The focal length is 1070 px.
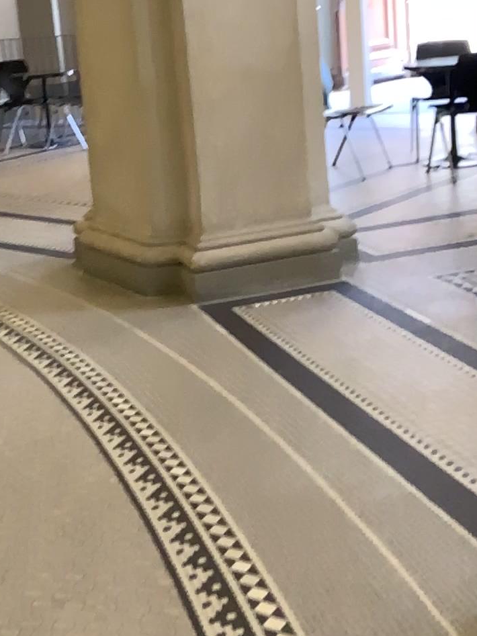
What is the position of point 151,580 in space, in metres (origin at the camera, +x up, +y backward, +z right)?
(-0.63, -2.67, -0.21)

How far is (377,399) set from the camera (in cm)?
365

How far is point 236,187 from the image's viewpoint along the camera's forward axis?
4.82m

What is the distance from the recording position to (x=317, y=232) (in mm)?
4966

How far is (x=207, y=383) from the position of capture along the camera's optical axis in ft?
12.7

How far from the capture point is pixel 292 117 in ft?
15.8

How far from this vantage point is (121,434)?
350 centimetres

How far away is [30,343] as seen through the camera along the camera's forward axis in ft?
14.6

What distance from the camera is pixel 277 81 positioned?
4720 millimetres

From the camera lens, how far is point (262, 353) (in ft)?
13.7

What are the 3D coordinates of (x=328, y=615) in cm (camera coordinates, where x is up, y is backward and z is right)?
(-65, -249, 19)

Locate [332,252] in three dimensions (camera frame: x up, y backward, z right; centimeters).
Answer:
(30, -500, 43)
